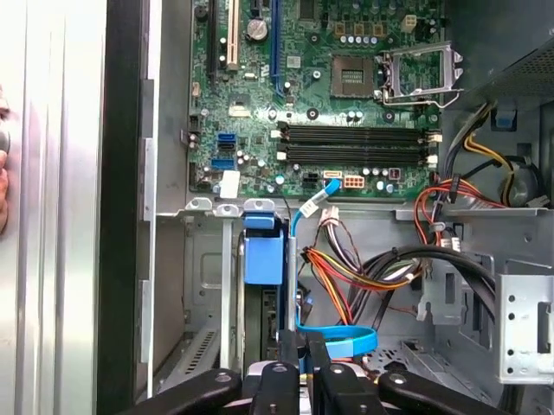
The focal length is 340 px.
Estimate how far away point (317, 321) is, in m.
0.343
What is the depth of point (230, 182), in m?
0.273
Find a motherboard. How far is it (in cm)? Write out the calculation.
Pixel: (293, 79)
Edge pixels: (190, 96), (431, 100)
Span in pixels = √((431 − 190)² + (100 − 96)²) = 241 px
Physical span ≈ 23.0 cm
Distance from the camera = focal length × physical span / span in pixels = 340 × 23.0 / 241 = 32.4 cm
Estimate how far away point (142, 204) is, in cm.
18.1
